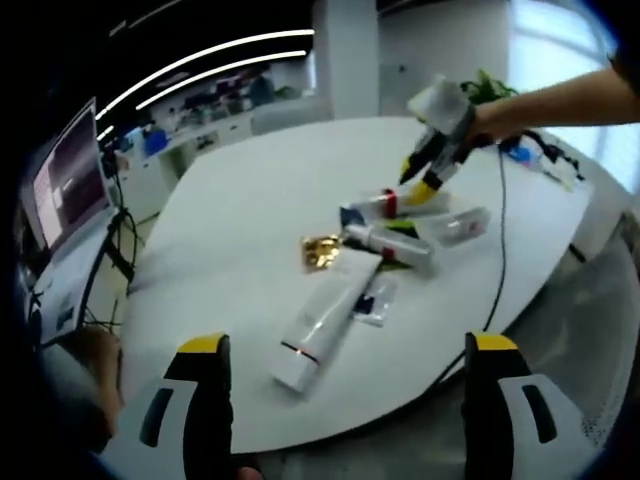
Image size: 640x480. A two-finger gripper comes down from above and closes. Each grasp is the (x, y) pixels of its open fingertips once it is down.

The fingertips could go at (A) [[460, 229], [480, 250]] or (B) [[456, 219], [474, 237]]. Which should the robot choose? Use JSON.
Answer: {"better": "B", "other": "finger_hits_object"}

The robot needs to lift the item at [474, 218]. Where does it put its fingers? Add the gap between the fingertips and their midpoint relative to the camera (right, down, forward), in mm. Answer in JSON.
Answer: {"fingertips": [[439, 220], [467, 244]], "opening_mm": 66, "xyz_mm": [183, -22, 310]}

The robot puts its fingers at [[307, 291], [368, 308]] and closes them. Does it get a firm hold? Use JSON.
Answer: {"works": true}

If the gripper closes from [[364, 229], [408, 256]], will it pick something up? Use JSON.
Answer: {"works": false, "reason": "finger_hits_object"}

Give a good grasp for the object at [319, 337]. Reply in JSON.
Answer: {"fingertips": [[312, 287], [363, 311]]}

